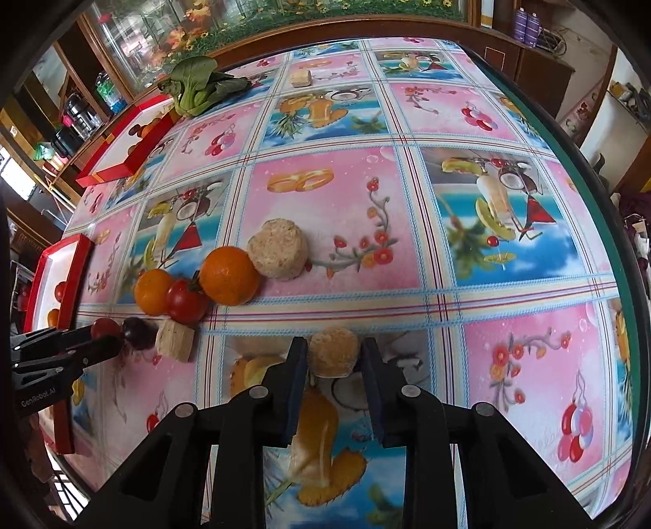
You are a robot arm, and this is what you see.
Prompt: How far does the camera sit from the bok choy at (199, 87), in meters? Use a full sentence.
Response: Looking through the camera, the bok choy at (199, 87) is about 0.251m away.

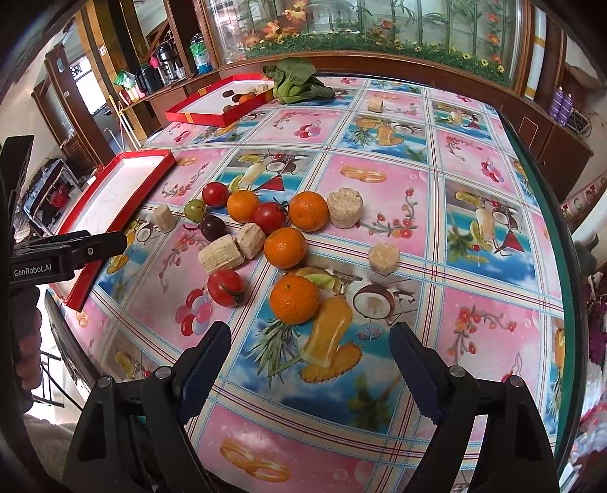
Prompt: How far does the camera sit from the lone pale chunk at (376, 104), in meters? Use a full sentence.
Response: Looking through the camera, the lone pale chunk at (376, 104) is about 0.334m away.

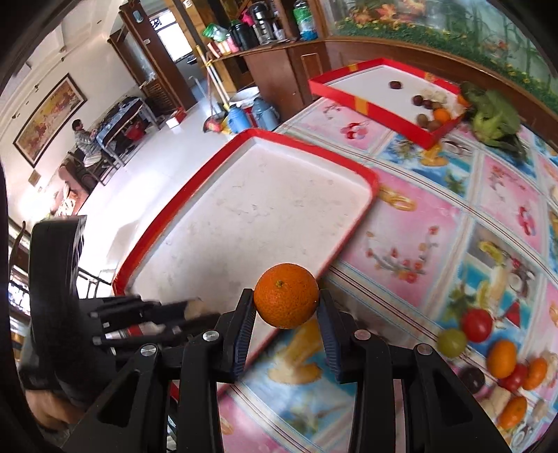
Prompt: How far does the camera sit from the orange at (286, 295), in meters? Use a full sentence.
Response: Looking through the camera, the orange at (286, 295) is about 0.102m away.

